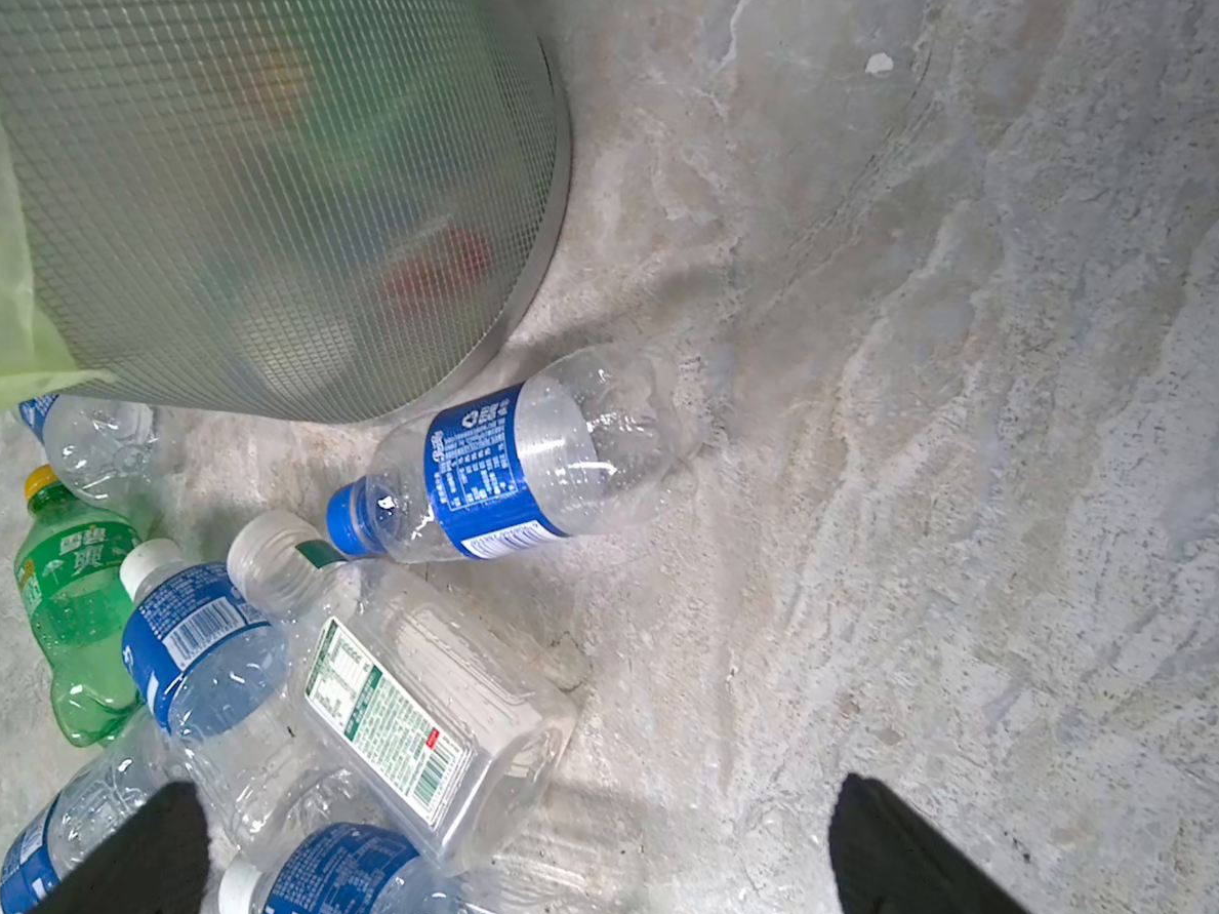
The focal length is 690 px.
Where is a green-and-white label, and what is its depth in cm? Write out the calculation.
Position in the image: (361, 701)
Opposite edges: (316, 656), (453, 790)
Size in pixels = √((453 − 316)² + (790 − 656)²) = 192 px
Physical size ≈ 7.0 cm
Distance = focal length × physical size / size in pixels = 690 × 7.0 / 192 = 25.2 cm
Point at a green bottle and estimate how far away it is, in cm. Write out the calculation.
Position in the image: (81, 539)
Opposite edges: (76, 496), (78, 745)
Size in pixels = √((78 − 76)² + (745 − 496)²) = 249 px
Physical size ≈ 12.3 cm
Distance = focal length × physical size / size in pixels = 690 × 12.3 / 249 = 34.1 cm
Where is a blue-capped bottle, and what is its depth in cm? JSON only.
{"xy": [545, 462], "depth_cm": 22.4}
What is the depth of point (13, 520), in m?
0.499
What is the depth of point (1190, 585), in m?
0.187
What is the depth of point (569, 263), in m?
0.297
